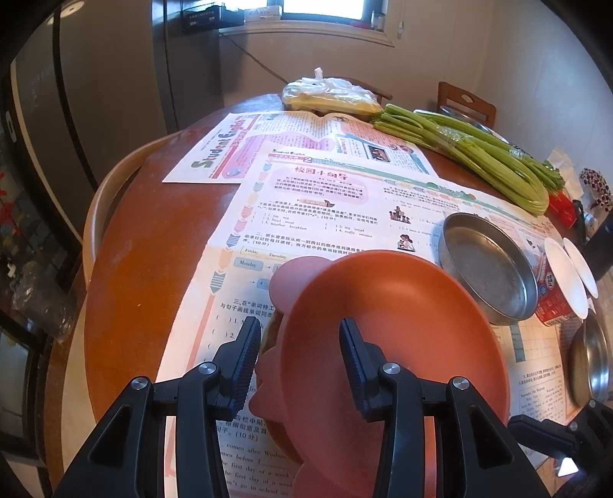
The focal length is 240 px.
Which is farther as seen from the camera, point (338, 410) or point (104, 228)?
point (104, 228)

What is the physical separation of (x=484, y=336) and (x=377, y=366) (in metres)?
0.092

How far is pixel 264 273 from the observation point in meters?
0.175

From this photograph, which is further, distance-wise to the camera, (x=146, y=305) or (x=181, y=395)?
(x=146, y=305)

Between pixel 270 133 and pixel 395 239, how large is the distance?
0.839 feet

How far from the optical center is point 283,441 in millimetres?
80

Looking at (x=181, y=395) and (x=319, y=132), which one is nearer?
(x=181, y=395)

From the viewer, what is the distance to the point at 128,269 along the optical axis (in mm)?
169

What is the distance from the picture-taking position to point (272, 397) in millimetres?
91

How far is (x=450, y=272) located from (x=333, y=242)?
4.18 inches

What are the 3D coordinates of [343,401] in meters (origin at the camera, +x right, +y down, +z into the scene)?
(0.020, 0.069, 0.101)

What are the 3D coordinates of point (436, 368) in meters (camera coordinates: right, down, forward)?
(0.083, 0.066, 0.119)

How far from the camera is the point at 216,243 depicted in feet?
0.617

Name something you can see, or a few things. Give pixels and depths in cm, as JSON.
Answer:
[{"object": "plastic bag", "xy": [330, 94], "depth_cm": 38.2}, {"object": "round wooden table", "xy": [134, 268], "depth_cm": 17.0}, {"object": "round metal pan", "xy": [487, 268], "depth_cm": 19.5}, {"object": "orange-brown plate", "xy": [383, 337], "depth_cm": 13.0}]

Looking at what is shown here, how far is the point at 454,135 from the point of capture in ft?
1.045

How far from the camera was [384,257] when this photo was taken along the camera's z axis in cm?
14.1

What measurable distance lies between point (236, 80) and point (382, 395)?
1.421m

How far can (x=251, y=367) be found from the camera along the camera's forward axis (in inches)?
3.56
